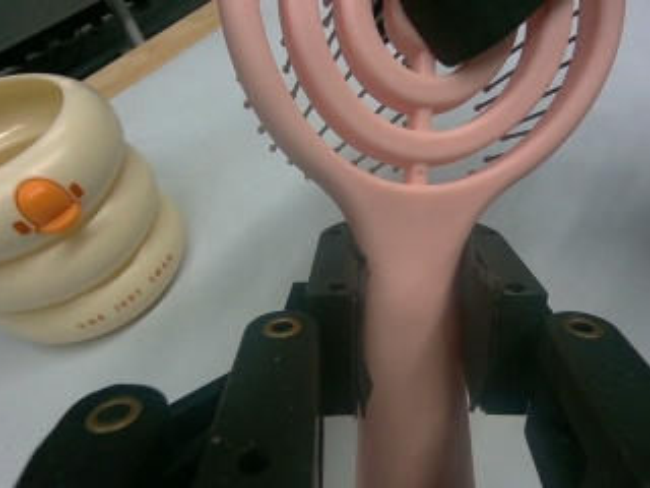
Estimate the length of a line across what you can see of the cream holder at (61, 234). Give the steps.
Actual size ≈ 12.2 cm
Edge pixels: (59, 78), (59, 342)
Apparent size = 342 - 78 = 264 px
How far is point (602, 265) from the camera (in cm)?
21.8
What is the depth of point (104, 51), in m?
1.674
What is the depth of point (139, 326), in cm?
22.7
